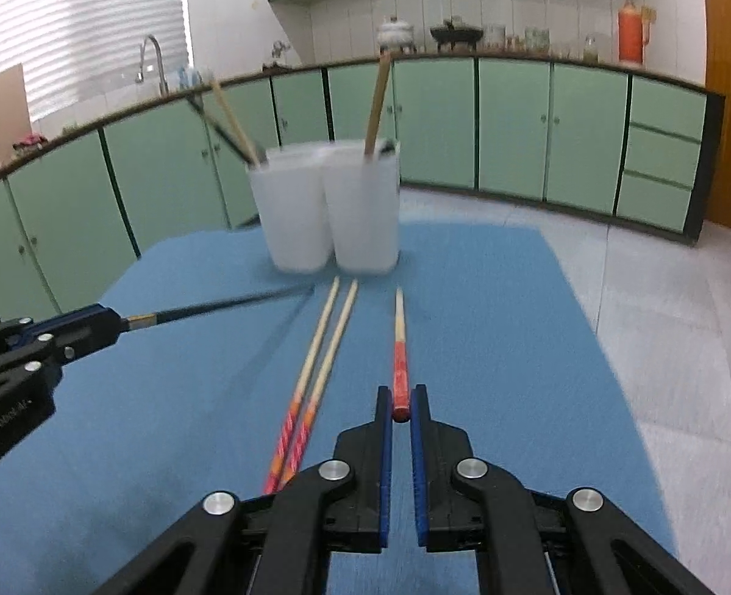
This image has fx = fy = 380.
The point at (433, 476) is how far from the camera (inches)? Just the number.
2.8
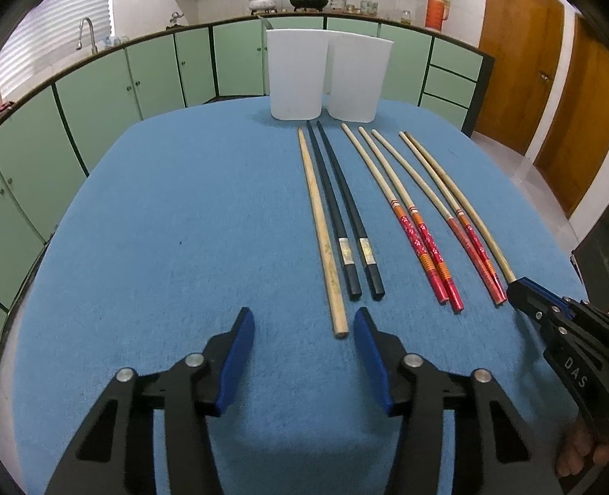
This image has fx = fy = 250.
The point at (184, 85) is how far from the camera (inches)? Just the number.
54.2
